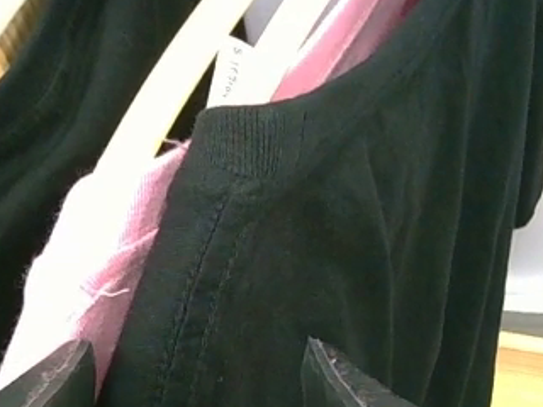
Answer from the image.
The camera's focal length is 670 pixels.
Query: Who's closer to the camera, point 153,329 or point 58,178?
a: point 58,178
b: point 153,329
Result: b
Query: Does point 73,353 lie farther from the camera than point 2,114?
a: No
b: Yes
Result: a
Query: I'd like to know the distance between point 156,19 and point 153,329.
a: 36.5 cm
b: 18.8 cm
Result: b
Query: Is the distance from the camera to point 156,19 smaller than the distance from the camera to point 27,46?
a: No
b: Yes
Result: a
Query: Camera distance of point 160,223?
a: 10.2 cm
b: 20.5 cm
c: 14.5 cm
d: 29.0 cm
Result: c
